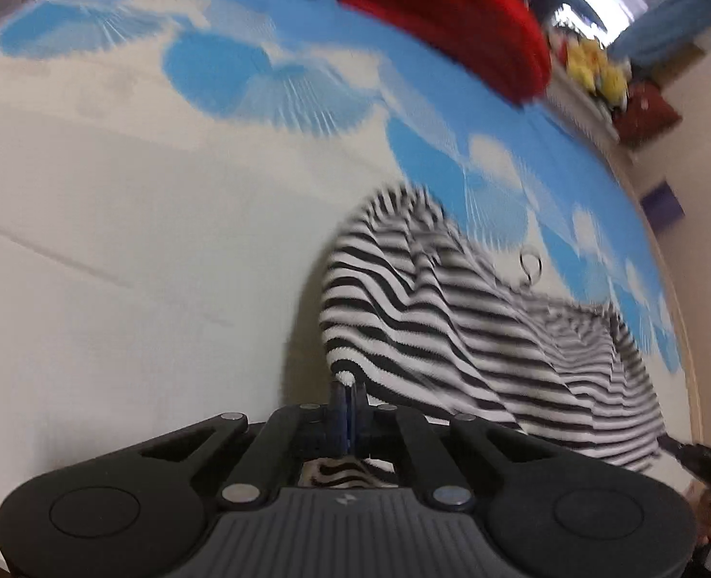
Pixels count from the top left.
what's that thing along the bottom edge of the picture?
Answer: a black robot gripper
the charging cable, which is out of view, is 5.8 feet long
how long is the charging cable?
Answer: 5.8 feet
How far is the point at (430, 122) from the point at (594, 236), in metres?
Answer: 0.502 m
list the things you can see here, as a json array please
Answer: ["black gripper", "striped cloth", "blue and white patterned sheet", "red object", "yellow object"]
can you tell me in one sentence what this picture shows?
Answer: a black gripper is over a crumpled black and white striped cloth lying on a pale sheet with a blue pattern.
